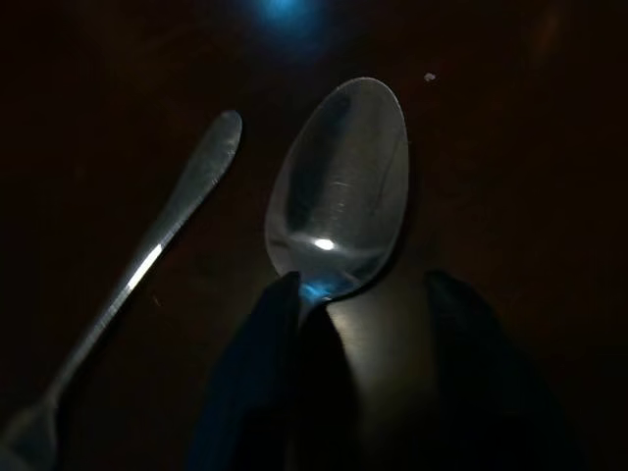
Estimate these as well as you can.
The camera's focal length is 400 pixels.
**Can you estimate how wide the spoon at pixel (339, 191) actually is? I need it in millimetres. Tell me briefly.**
For the spoon at pixel (339, 191), the width is 41 millimetres.

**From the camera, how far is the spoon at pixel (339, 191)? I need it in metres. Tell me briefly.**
The estimated depth of the spoon at pixel (339, 191) from the camera is 0.116 metres.

